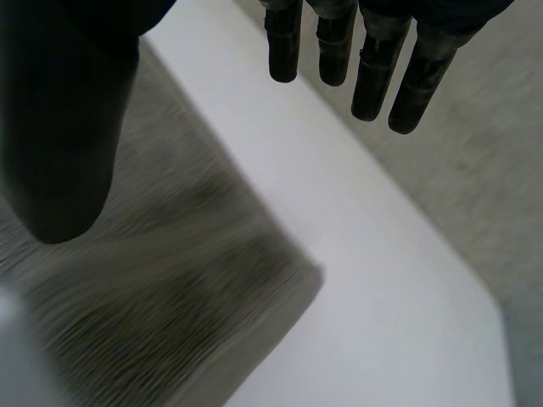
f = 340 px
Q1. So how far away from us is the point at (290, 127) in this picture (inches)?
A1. ~20.0 in.

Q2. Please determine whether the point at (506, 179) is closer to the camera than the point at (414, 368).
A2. No.

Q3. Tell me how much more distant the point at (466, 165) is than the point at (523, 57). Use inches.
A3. ~3.0 in.

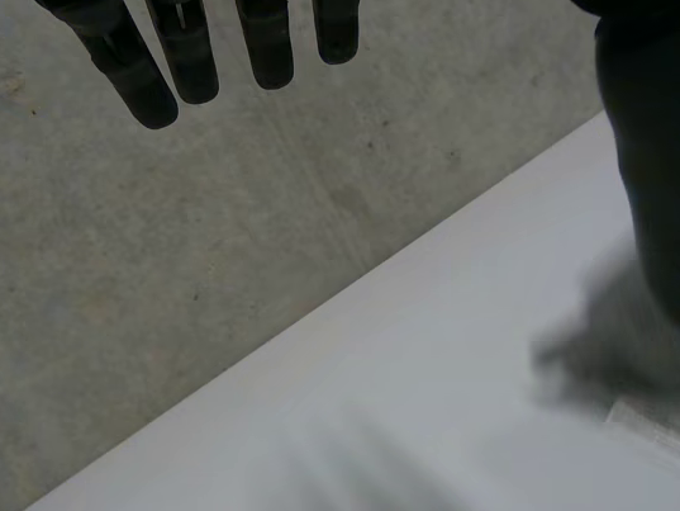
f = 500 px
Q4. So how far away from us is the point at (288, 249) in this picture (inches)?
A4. ~26.2 in.

